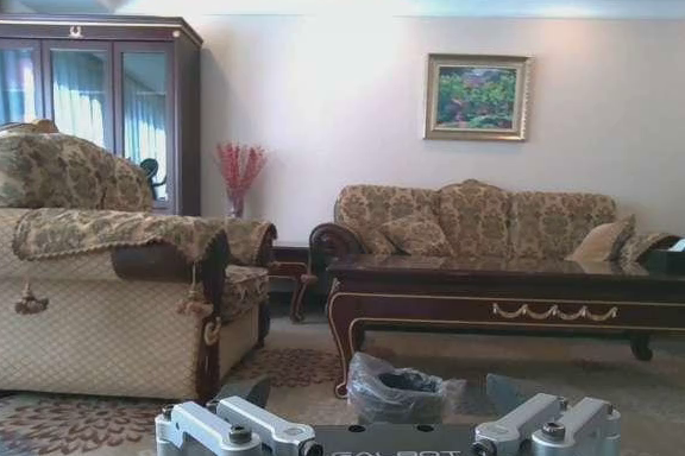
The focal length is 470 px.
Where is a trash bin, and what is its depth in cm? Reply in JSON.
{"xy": [397, 394], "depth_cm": 107.1}
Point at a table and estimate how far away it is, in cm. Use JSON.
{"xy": [533, 297], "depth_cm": 171.5}
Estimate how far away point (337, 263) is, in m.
1.845
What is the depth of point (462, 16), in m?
3.589
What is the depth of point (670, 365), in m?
2.347
